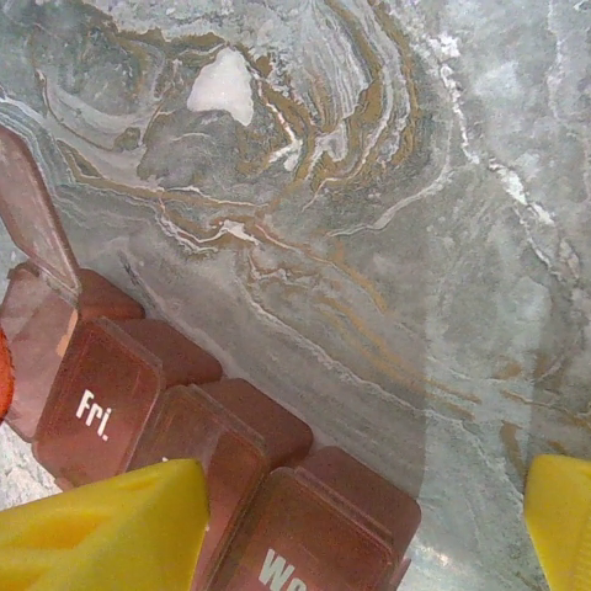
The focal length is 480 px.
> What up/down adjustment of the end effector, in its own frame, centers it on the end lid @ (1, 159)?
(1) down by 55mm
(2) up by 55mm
2
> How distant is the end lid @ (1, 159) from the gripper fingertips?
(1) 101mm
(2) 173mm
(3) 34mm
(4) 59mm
1
